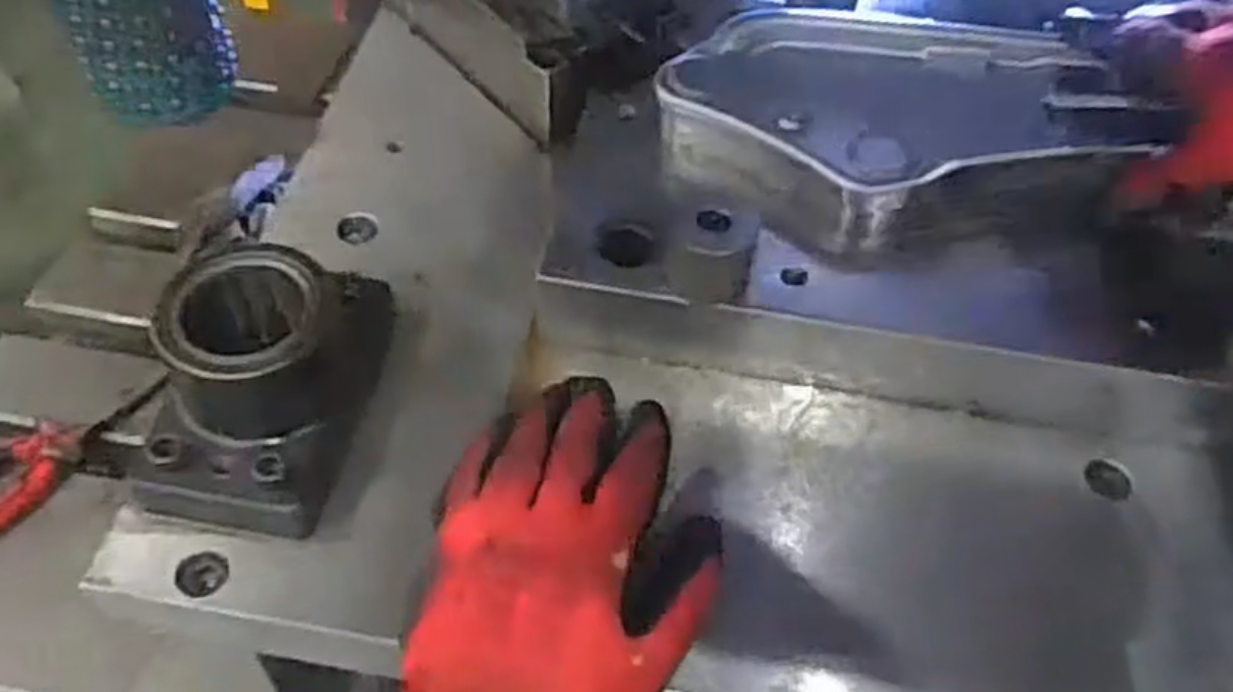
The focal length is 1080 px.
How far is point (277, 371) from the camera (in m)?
0.434
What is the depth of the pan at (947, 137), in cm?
55.1
